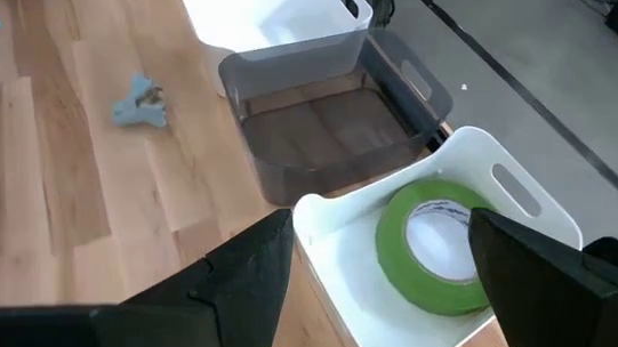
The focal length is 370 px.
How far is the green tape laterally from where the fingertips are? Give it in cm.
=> Right 6.8 centimeters.
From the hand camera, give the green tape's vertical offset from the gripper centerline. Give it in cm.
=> Down 15.2 centimeters.
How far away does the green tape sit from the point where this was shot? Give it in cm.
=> 29.7 centimeters.
